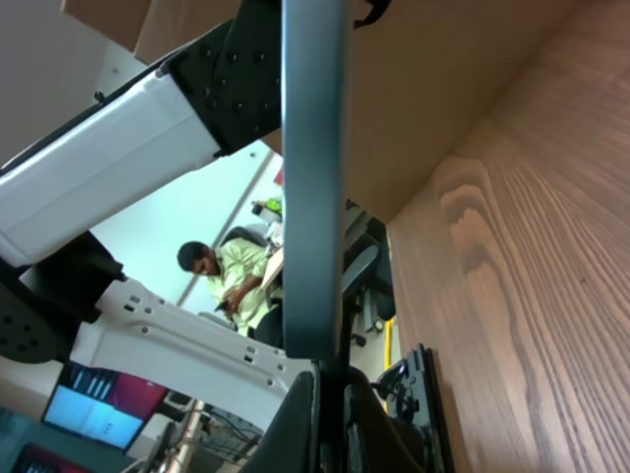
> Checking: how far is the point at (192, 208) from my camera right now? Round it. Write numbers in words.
One hundred one inches
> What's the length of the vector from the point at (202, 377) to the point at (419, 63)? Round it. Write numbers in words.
Twenty-four inches
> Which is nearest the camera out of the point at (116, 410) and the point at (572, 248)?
The point at (572, 248)
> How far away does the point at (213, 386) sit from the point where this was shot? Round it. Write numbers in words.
Fourteen inches
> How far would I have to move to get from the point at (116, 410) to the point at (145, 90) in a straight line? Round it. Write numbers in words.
Sixty-two inches
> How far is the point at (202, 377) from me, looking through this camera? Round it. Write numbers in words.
Fourteen inches
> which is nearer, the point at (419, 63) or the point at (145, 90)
The point at (145, 90)
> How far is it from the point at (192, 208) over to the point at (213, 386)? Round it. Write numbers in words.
Ninety-one inches
